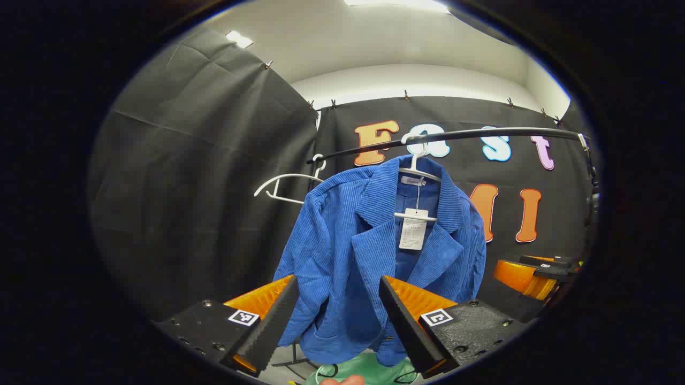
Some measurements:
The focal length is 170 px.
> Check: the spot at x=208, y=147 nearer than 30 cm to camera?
Nope.
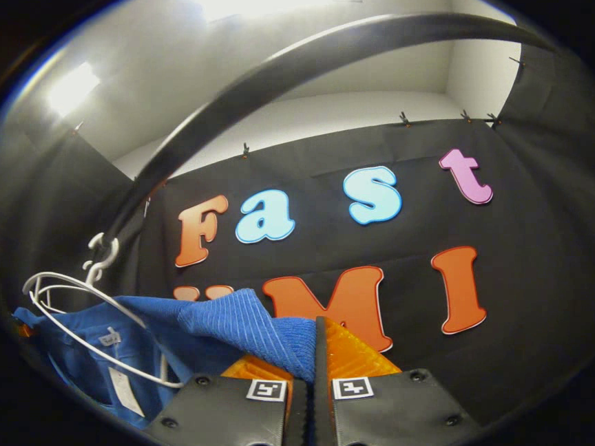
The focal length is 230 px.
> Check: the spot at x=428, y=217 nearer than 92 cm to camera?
Yep.
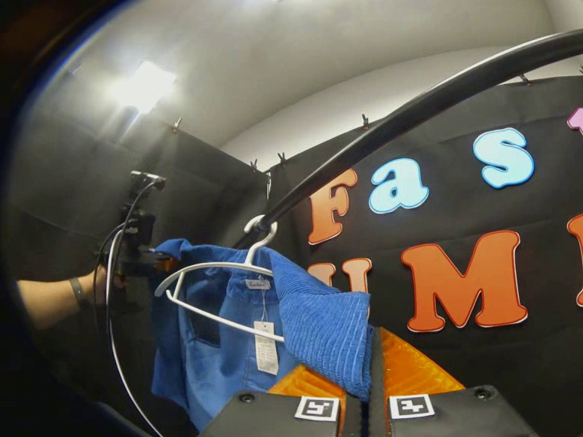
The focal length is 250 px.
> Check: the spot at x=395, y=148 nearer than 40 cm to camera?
Nope.
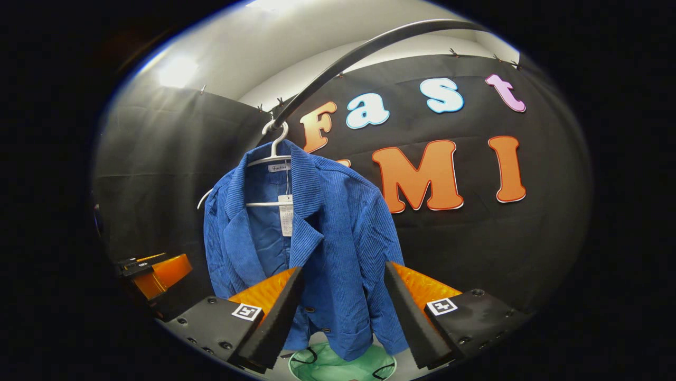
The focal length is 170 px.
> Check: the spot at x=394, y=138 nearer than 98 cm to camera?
Yep.
